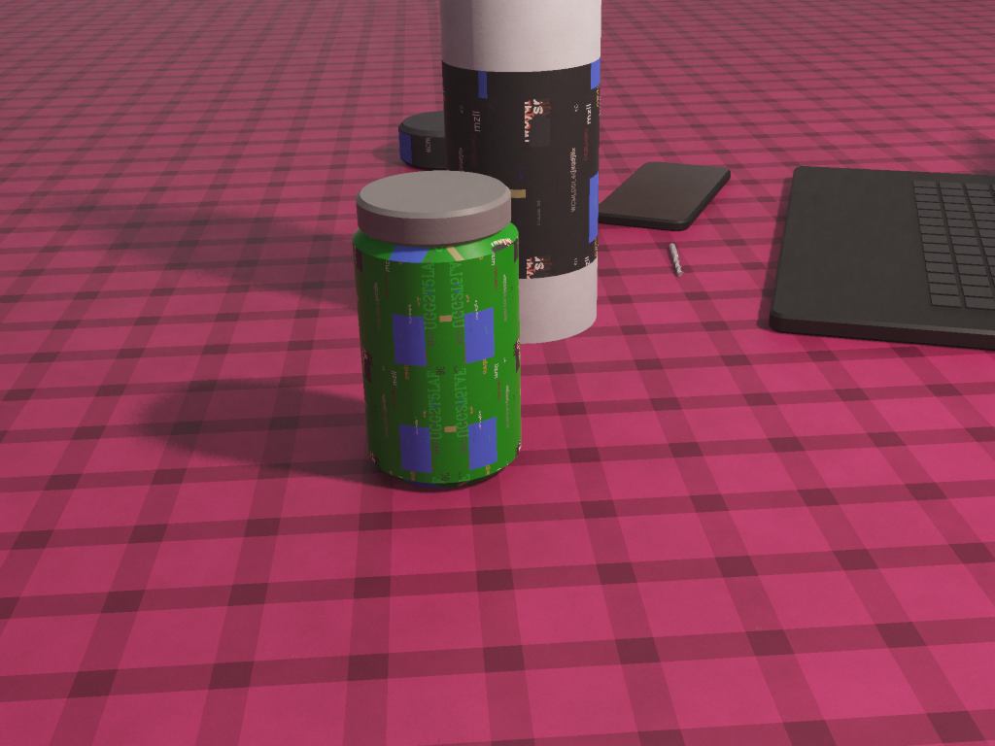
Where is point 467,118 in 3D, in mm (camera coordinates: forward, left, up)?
(639, 16, 137)

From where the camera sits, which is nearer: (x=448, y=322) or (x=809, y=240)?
(x=448, y=322)

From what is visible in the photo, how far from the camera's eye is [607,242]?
842 millimetres

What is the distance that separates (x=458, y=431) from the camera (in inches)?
20.48

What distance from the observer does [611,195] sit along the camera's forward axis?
3.004 feet

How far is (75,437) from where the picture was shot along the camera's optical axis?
591 millimetres

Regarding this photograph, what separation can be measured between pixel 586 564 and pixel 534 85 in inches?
10.58

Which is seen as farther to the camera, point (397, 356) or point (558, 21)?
point (558, 21)

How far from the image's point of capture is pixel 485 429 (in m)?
0.526

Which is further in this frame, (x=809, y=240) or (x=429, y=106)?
(x=429, y=106)

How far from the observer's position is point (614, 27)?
1684mm

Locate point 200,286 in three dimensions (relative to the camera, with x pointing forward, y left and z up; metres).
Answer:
(0.780, 0.196, 0.057)

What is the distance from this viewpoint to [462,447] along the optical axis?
1.719ft

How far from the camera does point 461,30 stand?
621mm

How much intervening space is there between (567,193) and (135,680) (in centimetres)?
35.3

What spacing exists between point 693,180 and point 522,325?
33.2cm

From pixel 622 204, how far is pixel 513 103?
0.932ft
